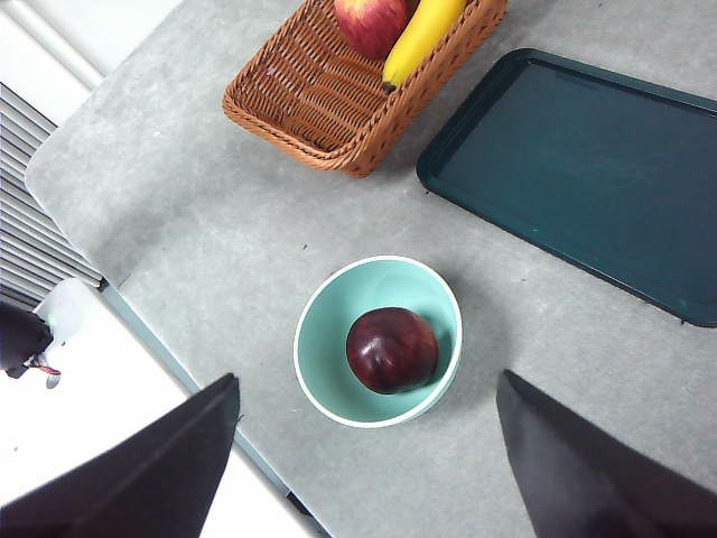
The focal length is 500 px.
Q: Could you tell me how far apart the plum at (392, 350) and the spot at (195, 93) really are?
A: Close to 47.8 centimeters.
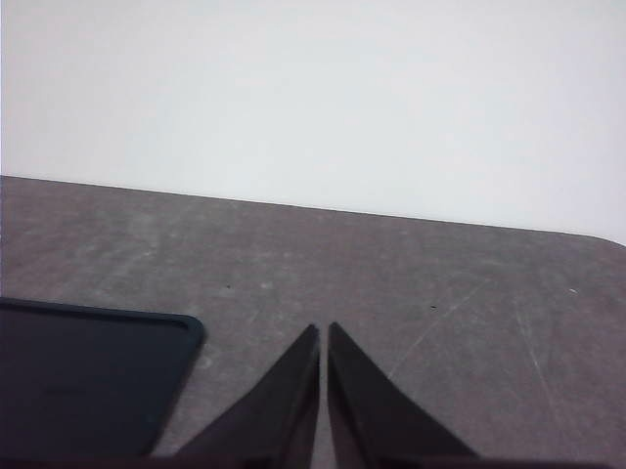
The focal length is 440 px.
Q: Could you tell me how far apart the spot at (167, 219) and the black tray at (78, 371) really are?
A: Close to 33.2 centimeters.
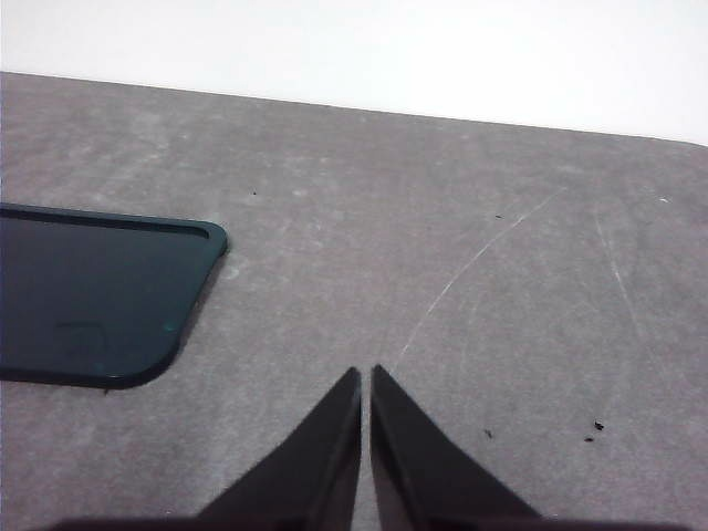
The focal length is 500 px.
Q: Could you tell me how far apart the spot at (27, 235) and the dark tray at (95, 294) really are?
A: Close to 9.7 centimeters.
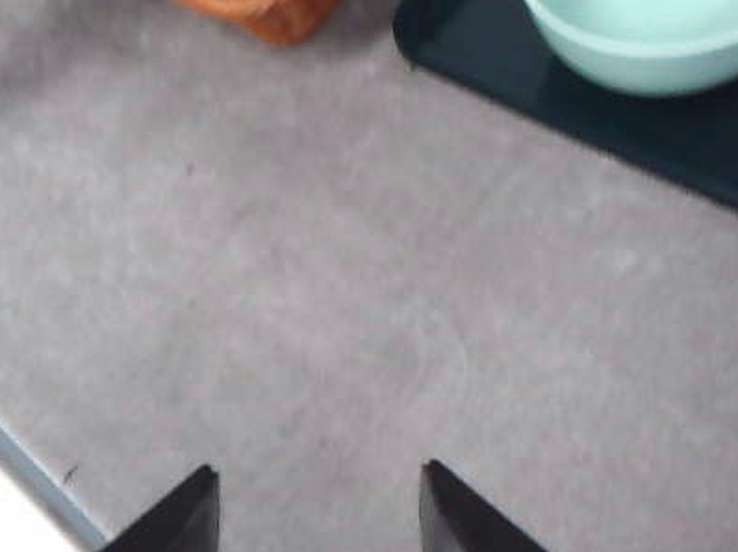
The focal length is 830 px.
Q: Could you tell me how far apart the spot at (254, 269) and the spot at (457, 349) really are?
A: Close to 10.4 centimeters.
